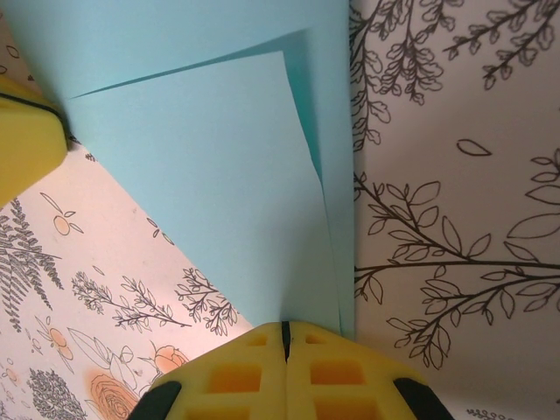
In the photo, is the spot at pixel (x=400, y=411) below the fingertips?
yes
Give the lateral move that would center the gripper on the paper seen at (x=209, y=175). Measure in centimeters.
1.9cm to the left
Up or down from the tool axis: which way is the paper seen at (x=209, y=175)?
up
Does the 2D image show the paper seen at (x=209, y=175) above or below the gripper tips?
above
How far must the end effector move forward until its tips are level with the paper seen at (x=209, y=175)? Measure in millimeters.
12mm
